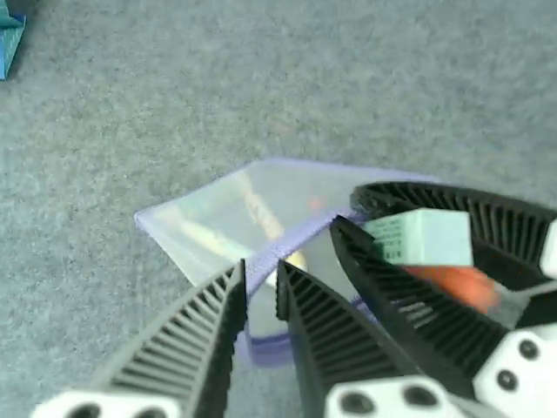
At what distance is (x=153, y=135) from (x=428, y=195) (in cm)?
27.9

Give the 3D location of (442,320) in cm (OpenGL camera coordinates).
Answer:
(5.0, -3.4, -11.9)

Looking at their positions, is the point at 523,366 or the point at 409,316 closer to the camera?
the point at 523,366

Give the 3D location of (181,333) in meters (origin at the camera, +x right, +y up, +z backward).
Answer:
(-0.023, -0.030, -0.096)

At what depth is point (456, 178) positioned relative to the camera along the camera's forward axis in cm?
34.8

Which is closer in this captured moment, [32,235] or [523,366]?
[523,366]

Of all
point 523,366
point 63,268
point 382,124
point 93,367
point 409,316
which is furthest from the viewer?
point 382,124

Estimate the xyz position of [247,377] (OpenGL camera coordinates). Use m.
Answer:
(-0.021, -0.123, -0.287)

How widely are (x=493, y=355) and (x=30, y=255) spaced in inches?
13.09

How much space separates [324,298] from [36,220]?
0.30 metres

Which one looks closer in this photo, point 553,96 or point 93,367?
point 93,367

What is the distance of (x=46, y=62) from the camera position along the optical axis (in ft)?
1.27

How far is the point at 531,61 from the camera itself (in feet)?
1.30

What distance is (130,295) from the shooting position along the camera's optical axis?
307 mm

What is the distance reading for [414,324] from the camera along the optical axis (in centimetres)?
12.0

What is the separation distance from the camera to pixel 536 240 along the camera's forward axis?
0.12 metres

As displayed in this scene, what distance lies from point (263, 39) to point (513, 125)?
0.26 metres

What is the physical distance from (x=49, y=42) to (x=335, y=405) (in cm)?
45.3

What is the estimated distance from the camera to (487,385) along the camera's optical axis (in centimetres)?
10.2

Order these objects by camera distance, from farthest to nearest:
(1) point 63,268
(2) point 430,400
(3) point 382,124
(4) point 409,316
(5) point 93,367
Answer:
(3) point 382,124 > (1) point 63,268 > (5) point 93,367 > (4) point 409,316 > (2) point 430,400

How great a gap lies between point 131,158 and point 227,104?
0.333ft

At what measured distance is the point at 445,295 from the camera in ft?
0.41

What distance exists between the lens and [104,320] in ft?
0.98
